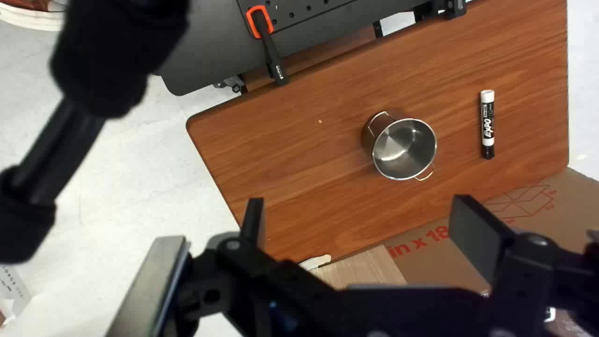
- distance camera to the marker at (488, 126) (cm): 58.6
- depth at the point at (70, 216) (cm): 137.6
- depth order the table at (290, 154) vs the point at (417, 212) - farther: point at (417, 212)
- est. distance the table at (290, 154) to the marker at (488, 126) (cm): 34.2
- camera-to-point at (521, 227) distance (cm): 60.3
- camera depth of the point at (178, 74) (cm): 49.1
